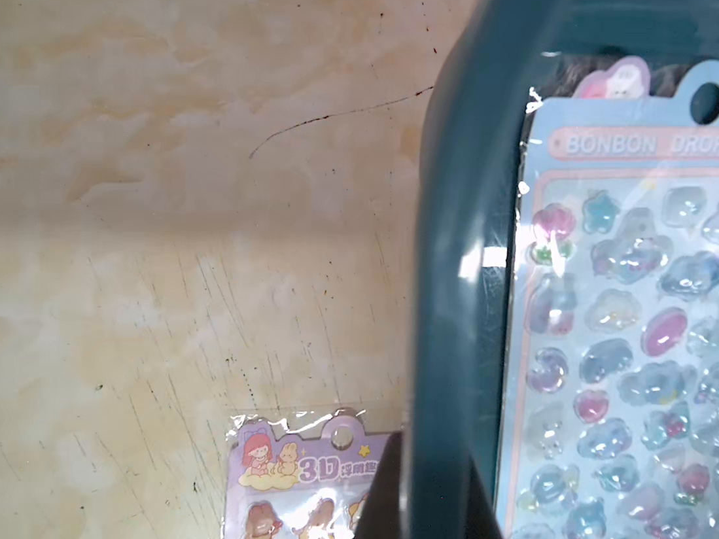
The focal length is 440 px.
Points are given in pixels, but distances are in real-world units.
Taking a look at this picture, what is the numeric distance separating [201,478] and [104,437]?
0.133 ft

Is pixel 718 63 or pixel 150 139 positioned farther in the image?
pixel 150 139

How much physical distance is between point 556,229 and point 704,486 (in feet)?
0.296

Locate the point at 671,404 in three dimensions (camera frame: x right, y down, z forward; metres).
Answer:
(0.084, 0.034, 0.111)

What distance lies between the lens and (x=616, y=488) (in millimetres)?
118

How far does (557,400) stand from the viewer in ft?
0.353

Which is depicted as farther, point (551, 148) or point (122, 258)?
point (122, 258)

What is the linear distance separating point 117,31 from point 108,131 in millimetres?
42

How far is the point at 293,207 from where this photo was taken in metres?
0.205

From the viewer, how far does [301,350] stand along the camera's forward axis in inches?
8.09

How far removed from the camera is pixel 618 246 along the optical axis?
0.095 meters

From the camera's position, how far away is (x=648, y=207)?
0.092 metres

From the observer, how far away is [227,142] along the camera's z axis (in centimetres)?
20.1

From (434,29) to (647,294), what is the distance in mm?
168

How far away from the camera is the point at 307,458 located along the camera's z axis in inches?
8.12

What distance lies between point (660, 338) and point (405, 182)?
132 millimetres

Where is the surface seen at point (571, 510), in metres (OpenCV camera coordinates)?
(0.057, 0.059, 0.118)

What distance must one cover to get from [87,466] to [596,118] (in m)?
0.215

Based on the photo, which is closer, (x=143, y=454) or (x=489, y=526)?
(x=489, y=526)

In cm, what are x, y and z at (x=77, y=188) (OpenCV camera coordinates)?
(-11.4, -3.3, 19.5)

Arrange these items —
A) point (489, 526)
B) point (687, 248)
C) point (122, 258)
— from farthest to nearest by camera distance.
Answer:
1. point (122, 258)
2. point (687, 248)
3. point (489, 526)

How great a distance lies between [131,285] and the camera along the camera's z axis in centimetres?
19.8

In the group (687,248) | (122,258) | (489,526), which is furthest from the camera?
(122,258)
